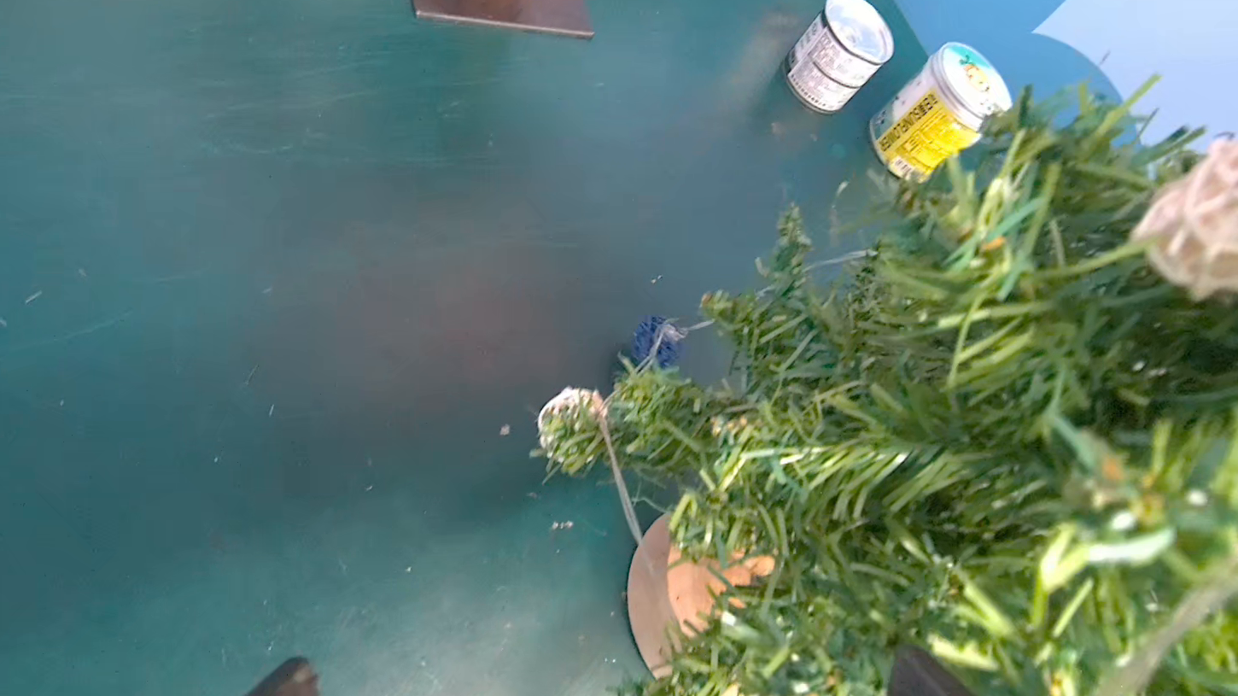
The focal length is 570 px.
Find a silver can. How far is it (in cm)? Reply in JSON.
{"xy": [846, 43], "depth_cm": 49.6}
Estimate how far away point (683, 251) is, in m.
0.422
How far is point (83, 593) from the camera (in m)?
0.241
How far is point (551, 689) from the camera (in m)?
0.293
